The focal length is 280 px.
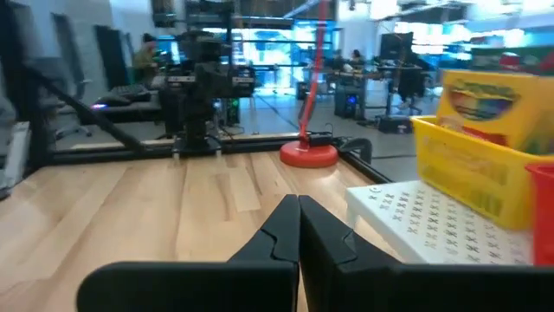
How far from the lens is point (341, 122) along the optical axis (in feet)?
14.631

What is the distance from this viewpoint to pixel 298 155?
0.669 metres

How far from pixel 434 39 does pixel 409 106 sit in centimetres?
117.2

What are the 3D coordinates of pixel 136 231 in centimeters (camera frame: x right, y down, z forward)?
(-20.3, 10.9, 40.9)

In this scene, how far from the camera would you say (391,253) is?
1.205 feet

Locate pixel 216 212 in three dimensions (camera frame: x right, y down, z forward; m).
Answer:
(-0.096, 0.091, 0.464)

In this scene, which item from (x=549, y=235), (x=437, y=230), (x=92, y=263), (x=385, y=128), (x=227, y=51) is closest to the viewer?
(x=549, y=235)

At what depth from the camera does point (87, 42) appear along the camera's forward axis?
358.4cm

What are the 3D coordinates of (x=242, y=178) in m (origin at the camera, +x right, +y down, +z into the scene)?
(-0.067, 0.044, 0.588)

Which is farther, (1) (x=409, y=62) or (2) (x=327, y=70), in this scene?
(2) (x=327, y=70)

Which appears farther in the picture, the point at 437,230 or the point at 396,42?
the point at 396,42

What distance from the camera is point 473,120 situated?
0.207 m

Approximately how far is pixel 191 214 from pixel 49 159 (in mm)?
463

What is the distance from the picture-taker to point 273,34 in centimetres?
463.0

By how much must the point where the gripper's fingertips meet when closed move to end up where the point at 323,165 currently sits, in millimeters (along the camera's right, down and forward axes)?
(105, 1, 555)

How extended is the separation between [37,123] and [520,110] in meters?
0.839

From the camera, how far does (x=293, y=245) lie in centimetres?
6.6

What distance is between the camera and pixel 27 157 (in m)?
0.633

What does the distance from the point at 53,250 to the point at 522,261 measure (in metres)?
0.485

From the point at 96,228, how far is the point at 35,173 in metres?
0.320

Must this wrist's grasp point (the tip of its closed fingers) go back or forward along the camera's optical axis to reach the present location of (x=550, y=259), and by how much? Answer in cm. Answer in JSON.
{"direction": "forward", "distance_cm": 3.2}

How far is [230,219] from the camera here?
444 millimetres

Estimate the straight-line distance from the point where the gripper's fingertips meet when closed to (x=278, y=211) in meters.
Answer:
0.024

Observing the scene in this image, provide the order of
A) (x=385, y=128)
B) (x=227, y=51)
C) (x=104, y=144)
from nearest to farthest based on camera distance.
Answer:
(x=227, y=51) → (x=104, y=144) → (x=385, y=128)

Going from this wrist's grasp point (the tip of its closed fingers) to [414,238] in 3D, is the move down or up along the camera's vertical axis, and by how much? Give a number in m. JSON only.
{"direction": "down", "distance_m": 0.032}

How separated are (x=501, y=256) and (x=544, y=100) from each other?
0.328ft

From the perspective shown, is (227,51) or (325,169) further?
(325,169)
